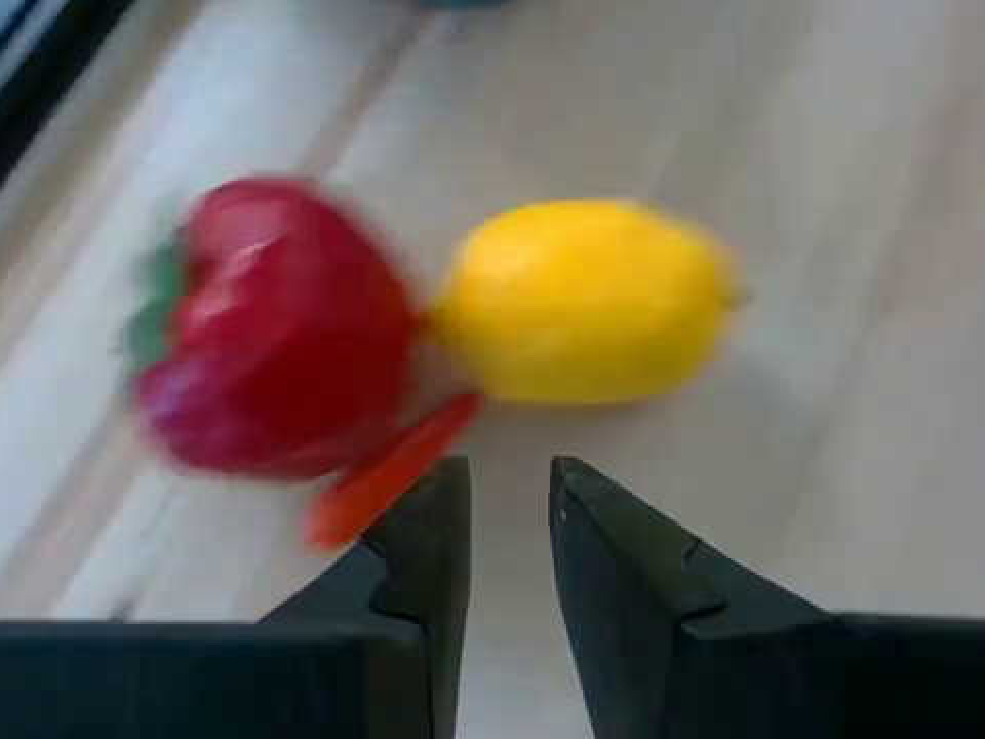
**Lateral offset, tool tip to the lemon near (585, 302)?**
It comes to 16 millimeters to the right.

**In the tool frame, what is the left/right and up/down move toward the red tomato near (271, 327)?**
Move the gripper 44 millimeters to the left and 21 millimeters up.

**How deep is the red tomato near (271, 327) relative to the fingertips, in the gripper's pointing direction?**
23 millimeters ahead.

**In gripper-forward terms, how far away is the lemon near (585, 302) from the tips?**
Close to 37 millimeters.

